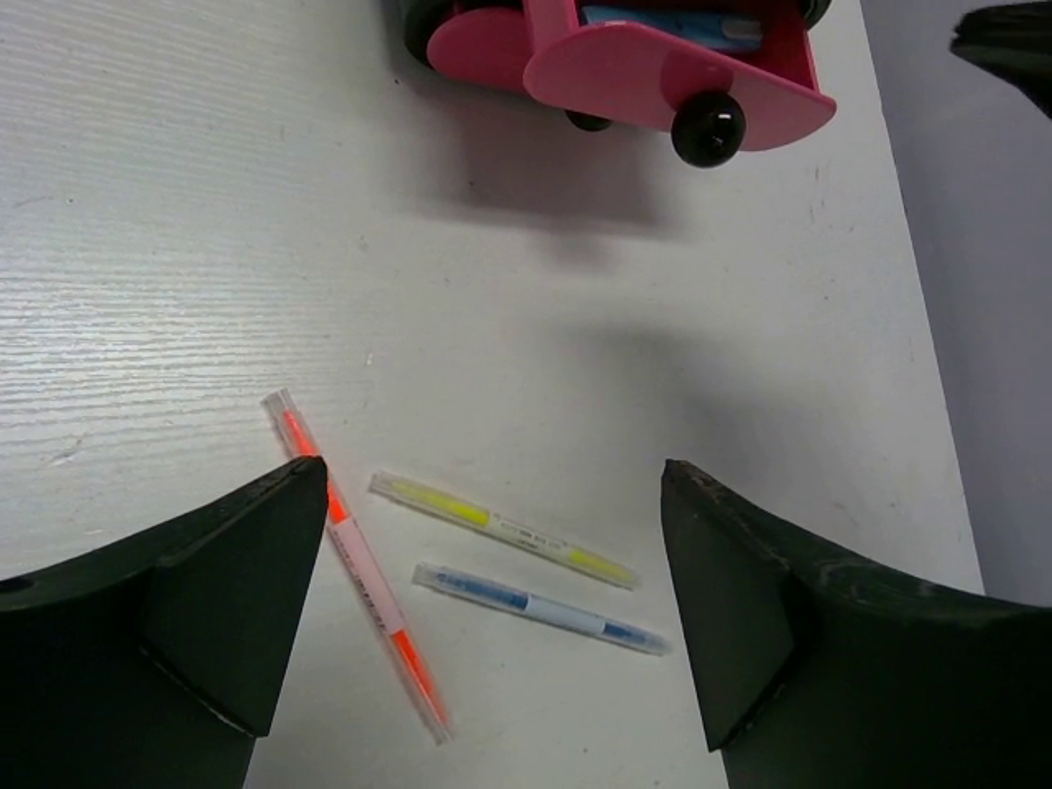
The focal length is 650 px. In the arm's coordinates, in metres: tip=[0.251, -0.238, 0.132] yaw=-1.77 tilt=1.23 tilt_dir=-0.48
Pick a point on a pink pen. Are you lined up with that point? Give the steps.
Pink pen: pixel (354, 561)
Where the gripper would land, going straight down: (303, 507)
Gap right in the image ≈ 0.020 m
Gap up in the image ≈ -0.019 m
Image right, in the arm's axes = (cos(yaw), sin(yaw)) = (cos(-1.77), sin(-1.77)) = (-0.198, -0.980)
Image up, in the arm's axes = (-sin(yaw), cos(yaw)) = (0.980, -0.198)
Move = gap right · image right + gap up · image up = 0.020 · (-0.198, -0.980) + (-0.019) · (0.980, -0.198) = (-0.023, -0.016) m
Goal = tip + move = (0.251, -0.238) + (-0.023, -0.016) = (0.228, -0.254) m
Distance to move = √((-0.023)² + (-0.016)²) = 0.028 m
Lined up (within 0.02 m)? 0.028 ≥ 0.02, so no
